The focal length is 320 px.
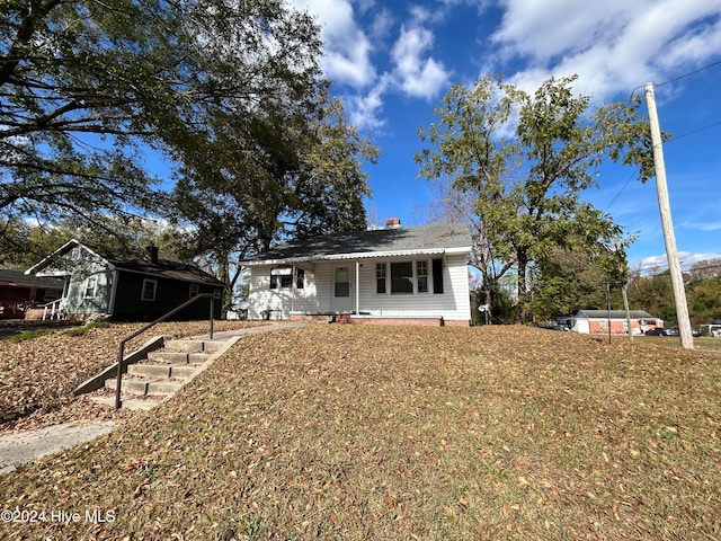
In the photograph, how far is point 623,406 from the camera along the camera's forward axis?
4285 millimetres

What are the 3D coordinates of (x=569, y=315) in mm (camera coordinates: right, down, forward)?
(37172, 7915, 56625)

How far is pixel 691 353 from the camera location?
6.42m

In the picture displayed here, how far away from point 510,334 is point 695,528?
6188 millimetres

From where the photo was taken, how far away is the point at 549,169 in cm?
1409

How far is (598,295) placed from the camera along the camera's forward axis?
4272 cm

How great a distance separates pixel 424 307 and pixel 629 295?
60520mm

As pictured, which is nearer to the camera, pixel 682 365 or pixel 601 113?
pixel 682 365

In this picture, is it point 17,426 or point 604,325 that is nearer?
point 17,426

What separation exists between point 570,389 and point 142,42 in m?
13.9

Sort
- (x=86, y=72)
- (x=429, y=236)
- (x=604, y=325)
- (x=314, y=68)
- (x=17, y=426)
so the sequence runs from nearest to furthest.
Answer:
(x=17, y=426) → (x=86, y=72) → (x=314, y=68) → (x=429, y=236) → (x=604, y=325)

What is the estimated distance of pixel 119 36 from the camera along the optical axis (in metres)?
9.34

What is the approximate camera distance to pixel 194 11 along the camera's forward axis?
30.2 ft

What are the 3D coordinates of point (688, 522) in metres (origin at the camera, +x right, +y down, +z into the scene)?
(2.73, 2.09, 2.64)

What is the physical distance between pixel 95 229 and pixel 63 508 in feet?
46.7

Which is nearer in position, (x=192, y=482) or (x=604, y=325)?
(x=192, y=482)

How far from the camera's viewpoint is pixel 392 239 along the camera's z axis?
583 inches

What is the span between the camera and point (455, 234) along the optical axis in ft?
43.9

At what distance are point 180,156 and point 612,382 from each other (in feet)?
43.0

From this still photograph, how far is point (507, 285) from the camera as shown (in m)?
16.5

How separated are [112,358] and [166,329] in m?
2.89

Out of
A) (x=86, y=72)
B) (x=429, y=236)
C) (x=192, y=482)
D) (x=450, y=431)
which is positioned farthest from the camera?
(x=429, y=236)

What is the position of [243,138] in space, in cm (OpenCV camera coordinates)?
(-472, -536, 1289)
